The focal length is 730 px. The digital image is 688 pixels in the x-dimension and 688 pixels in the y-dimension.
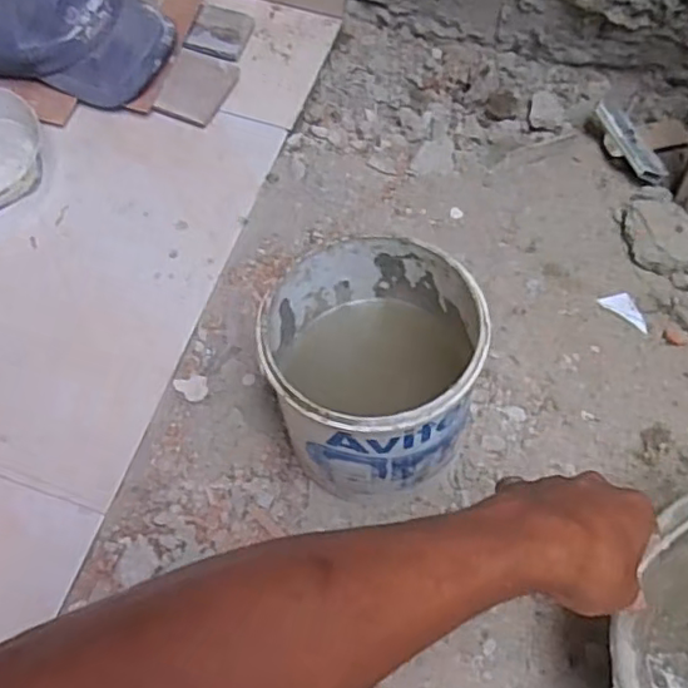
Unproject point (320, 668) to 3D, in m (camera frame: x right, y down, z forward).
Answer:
(-0.008, 0.105, 0.239)

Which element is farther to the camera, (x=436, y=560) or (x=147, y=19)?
(x=147, y=19)

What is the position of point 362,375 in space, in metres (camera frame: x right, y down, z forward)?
(0.018, 0.030, 0.703)

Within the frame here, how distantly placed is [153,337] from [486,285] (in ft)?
1.17

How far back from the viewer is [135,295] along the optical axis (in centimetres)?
77.6

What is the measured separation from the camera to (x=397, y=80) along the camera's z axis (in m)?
0.92

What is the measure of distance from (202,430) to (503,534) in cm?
46.1

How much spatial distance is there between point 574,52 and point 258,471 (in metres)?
0.64

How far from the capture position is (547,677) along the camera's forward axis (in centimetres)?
61.5

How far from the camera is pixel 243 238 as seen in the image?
810mm

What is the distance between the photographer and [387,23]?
3.058 feet

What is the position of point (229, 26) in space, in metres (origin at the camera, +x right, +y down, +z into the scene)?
(-0.144, -0.400, 0.902)

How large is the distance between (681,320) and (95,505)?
24.50 inches

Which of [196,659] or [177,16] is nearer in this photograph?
[196,659]

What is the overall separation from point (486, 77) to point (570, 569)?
0.71 m

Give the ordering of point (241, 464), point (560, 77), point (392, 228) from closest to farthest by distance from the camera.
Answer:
point (241, 464) → point (392, 228) → point (560, 77)

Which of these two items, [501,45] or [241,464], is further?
[501,45]

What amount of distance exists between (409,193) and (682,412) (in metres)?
0.38

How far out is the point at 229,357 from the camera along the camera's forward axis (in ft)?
2.46

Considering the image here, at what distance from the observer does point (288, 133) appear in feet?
2.85

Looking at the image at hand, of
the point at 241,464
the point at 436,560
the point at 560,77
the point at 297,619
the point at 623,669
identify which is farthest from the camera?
the point at 560,77

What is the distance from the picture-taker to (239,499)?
27.38 inches

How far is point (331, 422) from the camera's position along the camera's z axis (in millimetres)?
540
